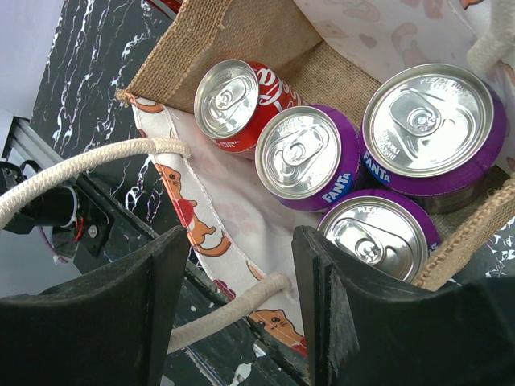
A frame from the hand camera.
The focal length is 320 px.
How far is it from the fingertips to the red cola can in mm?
99 mm
